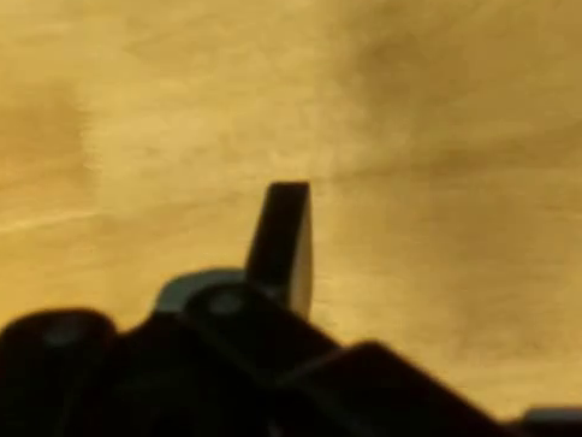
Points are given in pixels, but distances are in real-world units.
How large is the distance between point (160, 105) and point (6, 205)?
7.4 cm

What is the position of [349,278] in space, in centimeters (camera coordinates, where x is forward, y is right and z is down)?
(34.1, 2.3, 2.3)

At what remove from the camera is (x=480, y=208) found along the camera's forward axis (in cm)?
32.4

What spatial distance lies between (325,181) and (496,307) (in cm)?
8.1

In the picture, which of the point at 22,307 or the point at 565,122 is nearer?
the point at 565,122

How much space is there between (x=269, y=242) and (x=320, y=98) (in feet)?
0.64

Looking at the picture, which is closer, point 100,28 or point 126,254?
point 100,28

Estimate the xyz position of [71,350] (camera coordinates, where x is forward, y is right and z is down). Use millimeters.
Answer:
(107, -25, 15)

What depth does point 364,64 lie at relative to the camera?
316 millimetres

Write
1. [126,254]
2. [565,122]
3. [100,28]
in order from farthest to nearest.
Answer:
[126,254], [100,28], [565,122]

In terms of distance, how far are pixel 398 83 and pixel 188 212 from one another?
0.10m

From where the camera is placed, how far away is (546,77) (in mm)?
305

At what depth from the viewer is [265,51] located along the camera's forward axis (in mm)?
321

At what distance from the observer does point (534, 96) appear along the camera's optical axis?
30.8cm

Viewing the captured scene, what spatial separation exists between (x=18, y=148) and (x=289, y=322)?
26.1 centimetres

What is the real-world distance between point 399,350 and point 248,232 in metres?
0.07

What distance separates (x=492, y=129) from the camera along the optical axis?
314mm

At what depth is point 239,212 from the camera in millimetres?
341

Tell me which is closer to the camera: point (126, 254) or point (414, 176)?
point (414, 176)

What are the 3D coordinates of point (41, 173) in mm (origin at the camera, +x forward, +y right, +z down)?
(351, -94, -18)

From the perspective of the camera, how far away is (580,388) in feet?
1.10

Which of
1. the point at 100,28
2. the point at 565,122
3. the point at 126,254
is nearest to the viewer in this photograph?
the point at 565,122

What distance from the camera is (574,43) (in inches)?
11.81
